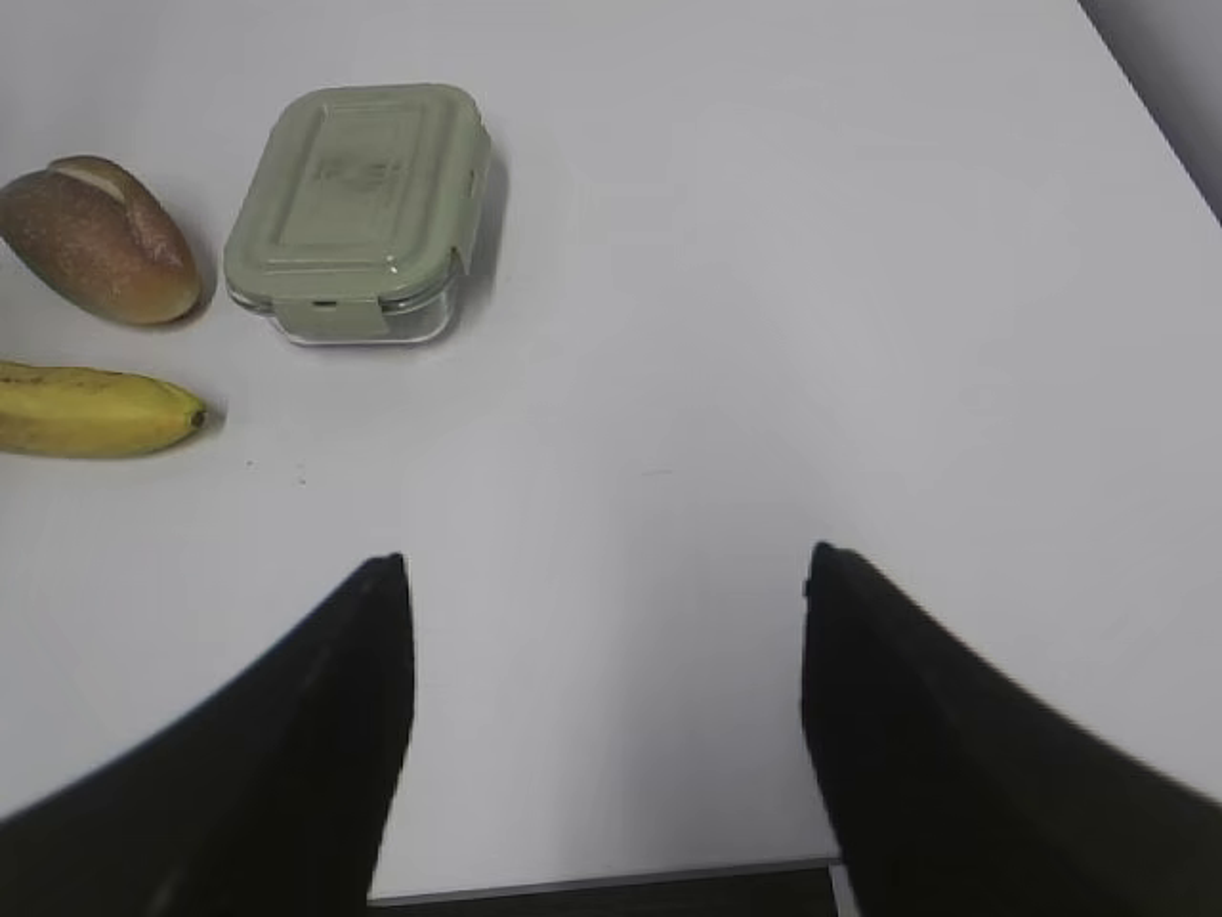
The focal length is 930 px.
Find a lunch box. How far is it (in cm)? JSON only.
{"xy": [354, 182], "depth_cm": 42.6}
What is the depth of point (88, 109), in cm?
57.0
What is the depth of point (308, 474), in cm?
40.8
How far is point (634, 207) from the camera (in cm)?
48.5
